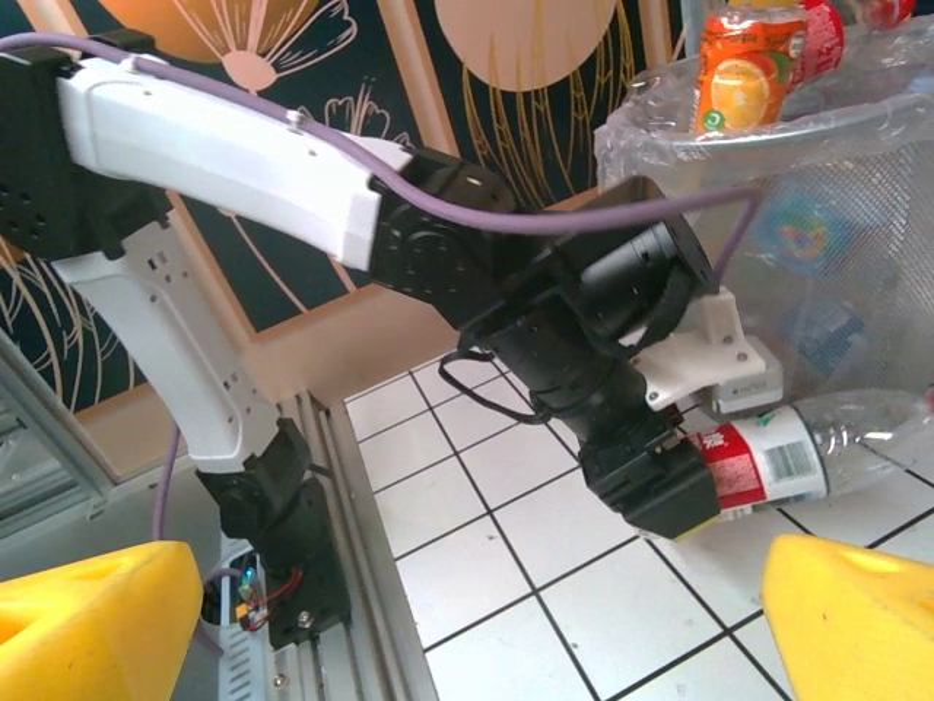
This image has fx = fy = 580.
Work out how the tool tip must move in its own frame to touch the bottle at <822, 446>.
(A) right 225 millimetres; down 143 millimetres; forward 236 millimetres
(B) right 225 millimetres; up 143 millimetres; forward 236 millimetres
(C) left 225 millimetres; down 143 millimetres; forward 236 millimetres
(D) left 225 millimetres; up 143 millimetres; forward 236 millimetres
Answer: A
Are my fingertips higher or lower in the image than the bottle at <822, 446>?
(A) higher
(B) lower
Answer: B
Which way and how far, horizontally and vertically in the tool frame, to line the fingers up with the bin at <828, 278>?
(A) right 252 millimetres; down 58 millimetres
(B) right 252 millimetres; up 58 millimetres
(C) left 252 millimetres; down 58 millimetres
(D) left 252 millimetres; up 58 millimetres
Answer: A
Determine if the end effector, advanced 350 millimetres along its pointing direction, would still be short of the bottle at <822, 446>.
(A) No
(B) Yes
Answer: A
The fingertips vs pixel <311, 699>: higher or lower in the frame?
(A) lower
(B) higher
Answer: B
